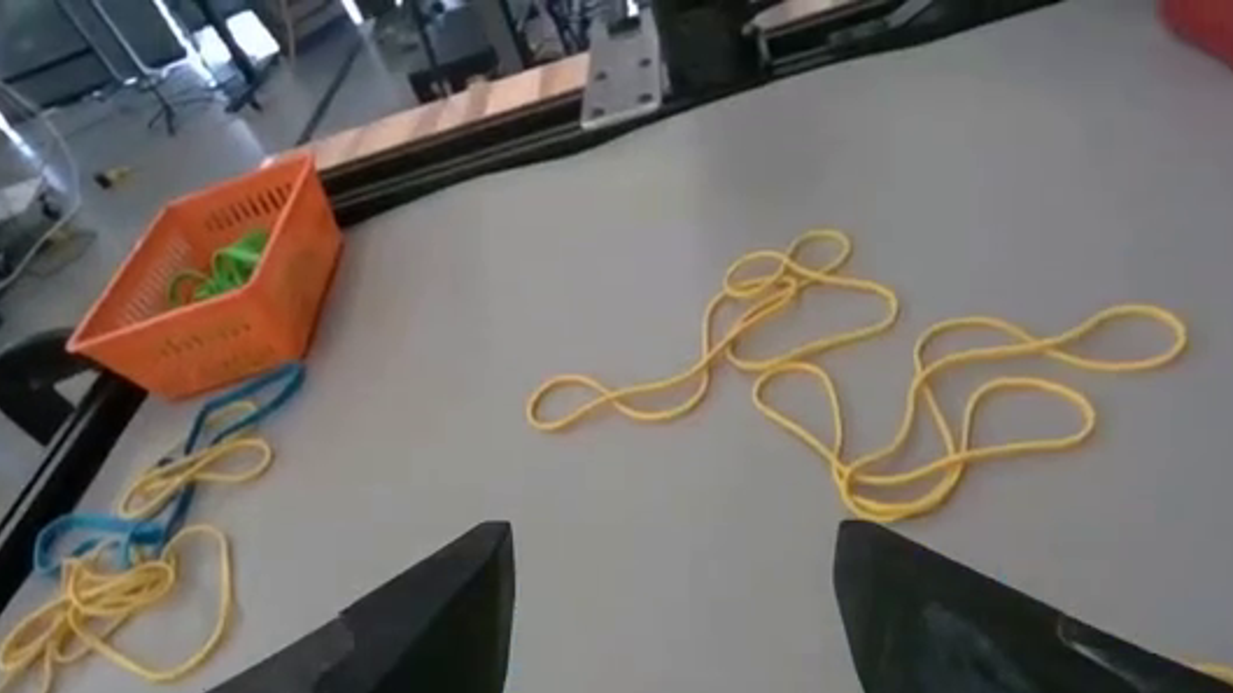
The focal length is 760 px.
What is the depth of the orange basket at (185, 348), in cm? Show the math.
Physical size ~ 16.0 cm
Edges: (69, 344), (341, 238)
Size in the image = sqrt((341 - 69)**2 + (344 - 238)**2) = 292 px
Distance = focal length * physical size / size in the image = 760 * 16.0 / 292 = 41.6 cm
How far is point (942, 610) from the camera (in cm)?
7.7
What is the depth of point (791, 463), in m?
0.26
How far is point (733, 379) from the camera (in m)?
0.30
